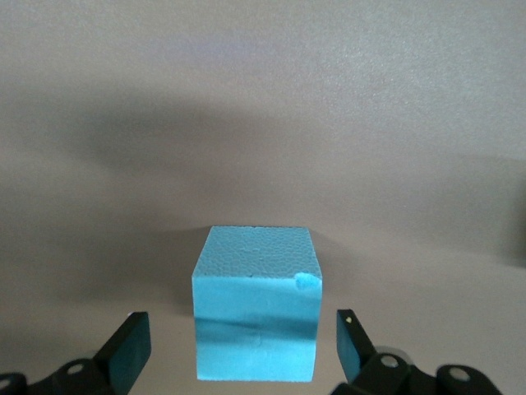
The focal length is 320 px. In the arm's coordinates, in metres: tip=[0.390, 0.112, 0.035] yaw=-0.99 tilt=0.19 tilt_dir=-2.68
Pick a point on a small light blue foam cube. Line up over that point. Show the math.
Small light blue foam cube: at (256, 304)
Where the gripper would land: (244, 314)
Gap right in the image: about 0.007 m
Gap up in the image: about 0.018 m
Image right, in the arm's axes = (cos(yaw), sin(yaw)) = (cos(-0.99), sin(-0.99)) = (0.549, -0.836)
Image up, in the arm's axes = (-sin(yaw), cos(yaw)) = (0.836, 0.549)
Move = gap right * image right + gap up * image up = 0.007 * (0.549, -0.836) + 0.018 * (0.836, 0.549) = (0.019, 0.004) m
Target = tip + move = (0.390, 0.112) + (0.019, 0.004) = (0.409, 0.116) m
Distance to move = sqrt(0.019^2 + 0.004^2) = 0.019 m
Already lined up (within 0.02 m)? 0.019 < 0.02, so yes
